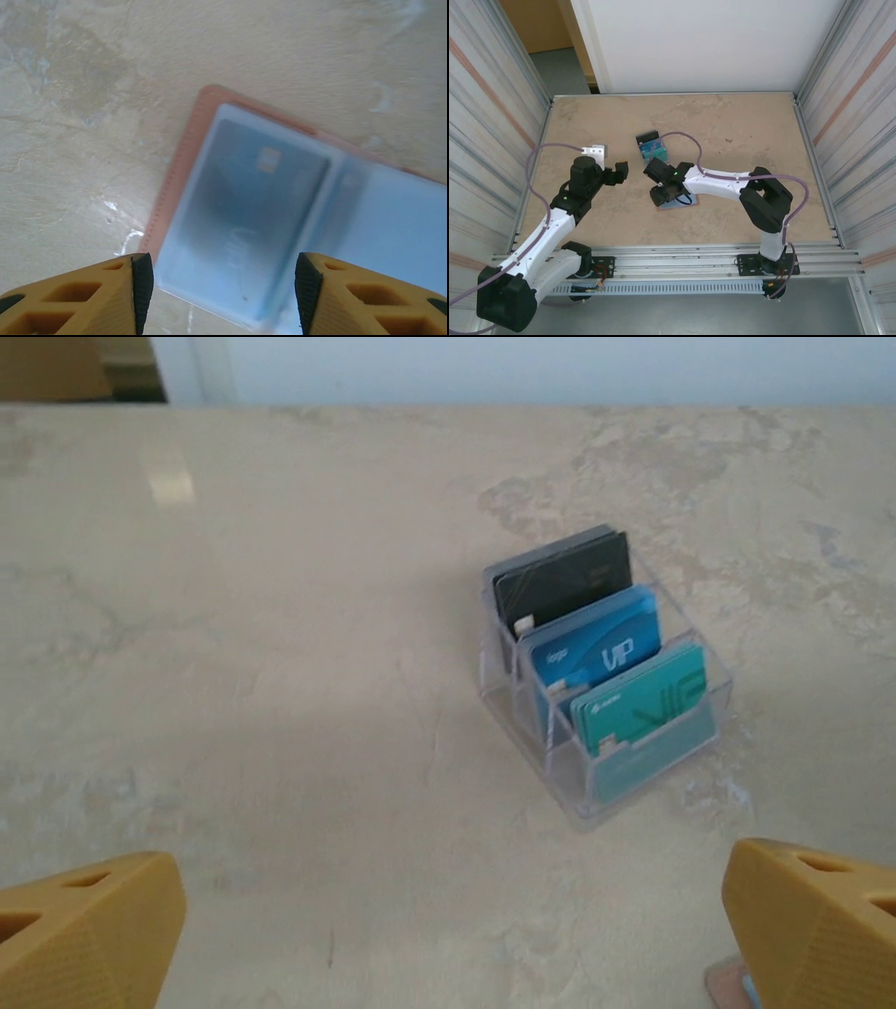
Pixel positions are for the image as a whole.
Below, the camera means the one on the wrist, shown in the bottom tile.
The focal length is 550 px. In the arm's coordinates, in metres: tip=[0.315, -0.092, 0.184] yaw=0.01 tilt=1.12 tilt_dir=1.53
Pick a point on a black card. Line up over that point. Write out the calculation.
Black card: pixel (567, 578)
Spot straight below the gripper: (399, 1000)
Gap right in the image: about 0.075 m
Gap up in the image: about 0.185 m
Image right, in the arm's axes = (cos(yaw), sin(yaw)) = (cos(0.01), sin(0.01)) = (1.000, 0.010)
Image up, in the arm's axes = (-sin(yaw), cos(yaw)) = (-0.010, 1.000)
Move = gap right * image right + gap up * image up = 0.075 * (1.000, 0.010) + 0.185 * (-0.010, 1.000) = (0.073, 0.186) m
Target = tip + move = (0.315, -0.092) + (0.073, 0.186) = (0.388, 0.094) m
Length of the move = sqrt(0.073^2 + 0.186^2) = 0.200 m
Lined up before the move (within 0.02 m)? 0.200 >= 0.02, so no
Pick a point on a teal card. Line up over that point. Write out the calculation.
Teal card: pixel (644, 708)
Spot straight below the gripper: (399, 1000)
Gap right in the image: about 0.116 m
Gap up in the image: about 0.127 m
Image right, in the arm's axes = (cos(yaw), sin(yaw)) = (cos(0.01), sin(0.01)) = (1.000, 0.010)
Image up, in the arm's axes = (-sin(yaw), cos(yaw)) = (-0.010, 1.000)
Move = gap right * image right + gap up * image up = 0.116 * (1.000, 0.010) + 0.127 * (-0.010, 1.000) = (0.115, 0.128) m
Target = tip + move = (0.315, -0.092) + (0.115, 0.128) = (0.430, 0.036) m
Length of the move = sqrt(0.115^2 + 0.128^2) = 0.172 m
Lined up before the move (within 0.02 m)? 0.172 >= 0.02, so no
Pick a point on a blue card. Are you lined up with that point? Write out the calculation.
Blue card: pixel (602, 648)
Spot straight below the gripper: (399, 1000)
Gap right in the image: about 0.094 m
Gap up in the image: about 0.154 m
Image right, in the arm's axes = (cos(yaw), sin(yaw)) = (cos(0.01), sin(0.01)) = (1.000, 0.010)
Image up, in the arm's axes = (-sin(yaw), cos(yaw)) = (-0.010, 1.000)
Move = gap right * image right + gap up * image up = 0.094 * (1.000, 0.010) + 0.154 * (-0.010, 1.000) = (0.092, 0.155) m
Target = tip + move = (0.315, -0.092) + (0.092, 0.155) = (0.407, 0.063) m
Length of the move = sqrt(0.092^2 + 0.155^2) = 0.180 m
Lined up (within 0.02 m)? 0.180 >= 0.02, so no
